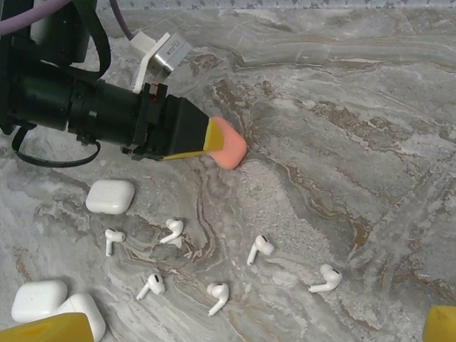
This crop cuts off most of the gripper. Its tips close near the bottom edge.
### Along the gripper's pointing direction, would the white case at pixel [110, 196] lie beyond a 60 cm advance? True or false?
False.

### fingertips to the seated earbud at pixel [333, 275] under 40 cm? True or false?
True.

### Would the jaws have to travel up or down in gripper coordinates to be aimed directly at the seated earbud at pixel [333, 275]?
Move down.

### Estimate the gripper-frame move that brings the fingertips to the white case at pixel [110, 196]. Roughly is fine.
It's 18 cm left, 11 cm down and 30 cm forward.

